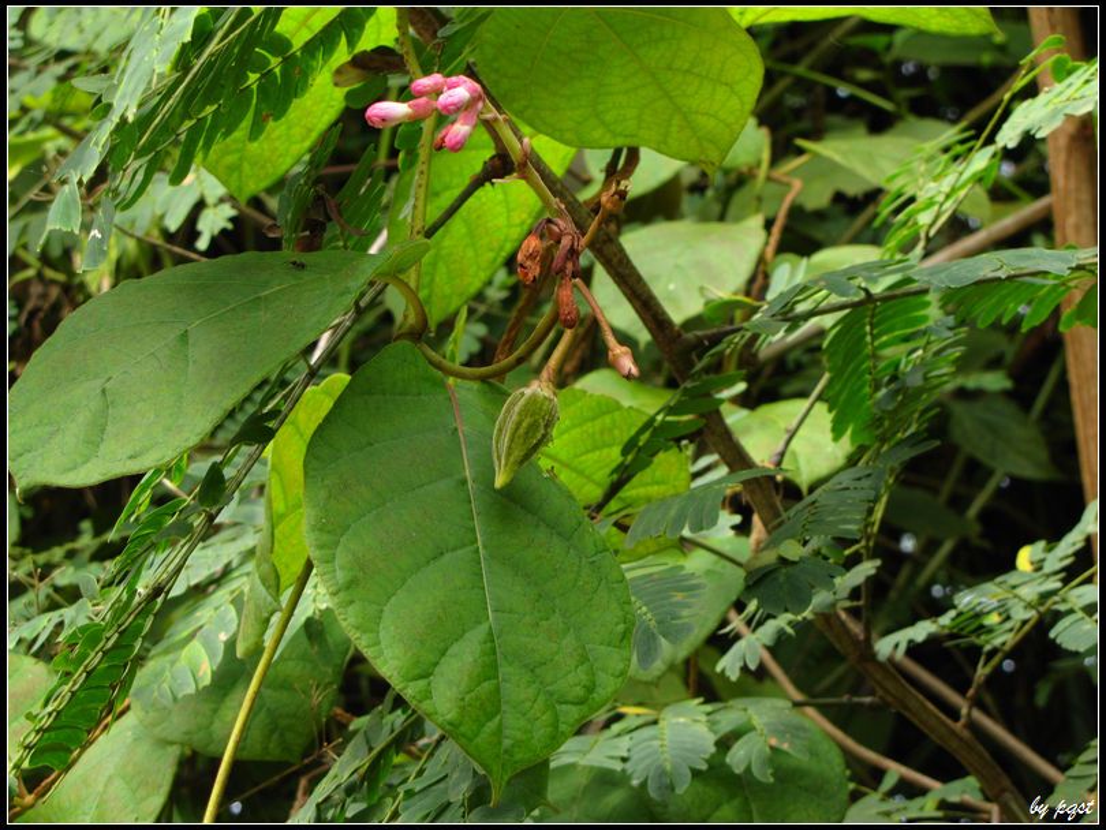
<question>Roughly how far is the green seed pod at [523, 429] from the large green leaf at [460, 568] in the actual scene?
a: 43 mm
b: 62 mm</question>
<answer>a</answer>
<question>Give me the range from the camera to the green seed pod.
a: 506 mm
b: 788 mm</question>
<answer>a</answer>
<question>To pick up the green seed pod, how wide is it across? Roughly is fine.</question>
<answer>15 mm.</answer>
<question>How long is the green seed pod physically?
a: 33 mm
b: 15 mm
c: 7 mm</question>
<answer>a</answer>
